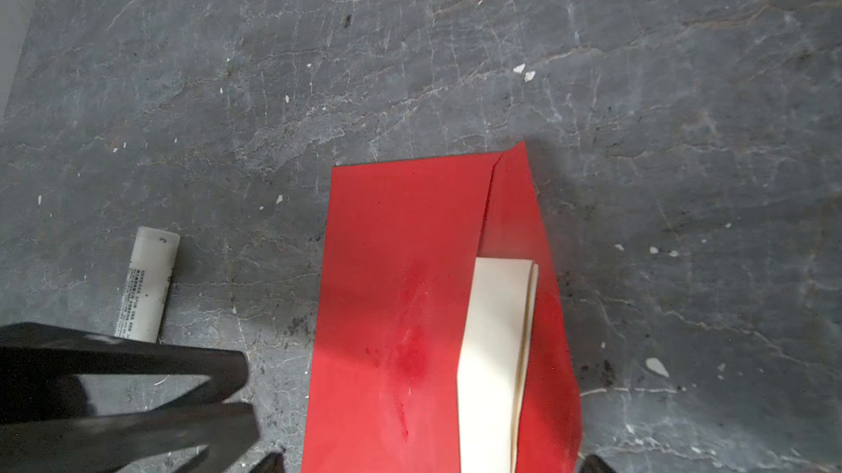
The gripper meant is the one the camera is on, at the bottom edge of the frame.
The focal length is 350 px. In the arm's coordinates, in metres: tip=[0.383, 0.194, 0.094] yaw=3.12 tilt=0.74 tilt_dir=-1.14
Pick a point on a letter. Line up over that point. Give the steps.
Letter: pixel (490, 391)
Spot straight below the gripper: (489, 414)
Gap right in the image ≈ 0.001 m
Gap up in the image ≈ 0.010 m
Image right, in the arm's axes = (cos(yaw), sin(yaw)) = (cos(3.12), sin(3.12)) = (-1.000, 0.022)
Image up, in the arm's axes = (-sin(yaw), cos(yaw)) = (-0.022, -1.000)
Move = gap right × image right + gap up × image up = 0.001 × (-1.000, 0.022) + 0.010 × (-0.022, -1.000) = (-0.001, -0.010) m
New position = tip + move = (0.383, 0.194) + (-0.001, -0.010) = (0.382, 0.184) m
Length of the move = √((-0.001)² + (-0.010)²) = 0.010 m
Lined up already (within 0.02 m)? 0.010 < 0.02, so yes
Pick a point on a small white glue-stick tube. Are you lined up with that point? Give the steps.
Small white glue-stick tube: pixel (149, 283)
Spot straight below the gripper: (489, 414)
Gap right in the image ≈ -0.242 m
Gap up in the image ≈ 0.071 m
Image right, in the arm's axes = (cos(yaw), sin(yaw)) = (cos(3.12), sin(3.12)) = (-1.000, 0.022)
Image up, in the arm's axes = (-sin(yaw), cos(yaw)) = (-0.022, -1.000)
Move = gap right × image right + gap up × image up = -0.242 × (-1.000, 0.022) + 0.071 × (-0.022, -1.000) = (0.240, -0.076) m
New position = tip + move = (0.383, 0.194) + (0.240, -0.076) = (0.623, 0.118) m
Length of the move = √(0.240² + (-0.076)²) = 0.252 m
Lined up (within 0.02 m)? 0.252 ≥ 0.02, so no
